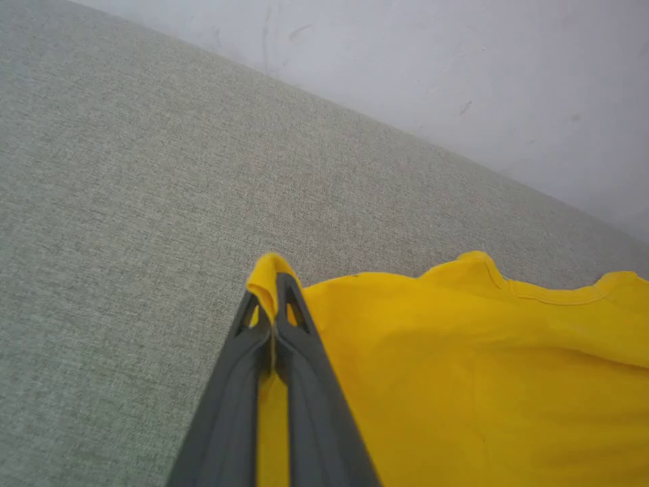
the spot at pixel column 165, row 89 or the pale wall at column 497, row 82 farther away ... The pale wall at column 497, row 82.
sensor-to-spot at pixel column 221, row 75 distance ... 26.8 cm.
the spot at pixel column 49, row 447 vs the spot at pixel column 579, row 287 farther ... The spot at pixel column 579, row 287.
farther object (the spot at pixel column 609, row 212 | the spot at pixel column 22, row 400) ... The spot at pixel column 609, row 212.
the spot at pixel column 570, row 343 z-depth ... 20.0 cm.
